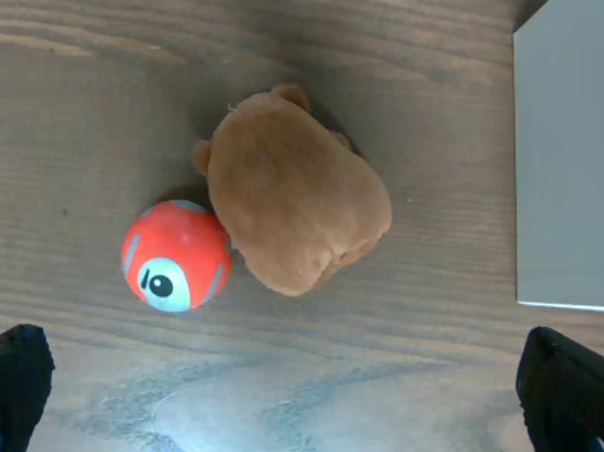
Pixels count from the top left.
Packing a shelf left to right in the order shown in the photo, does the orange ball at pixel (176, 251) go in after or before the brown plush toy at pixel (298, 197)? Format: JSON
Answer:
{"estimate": "before"}
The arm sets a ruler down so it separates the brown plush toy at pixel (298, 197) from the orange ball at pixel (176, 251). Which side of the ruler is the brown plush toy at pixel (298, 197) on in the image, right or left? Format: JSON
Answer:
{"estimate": "right"}
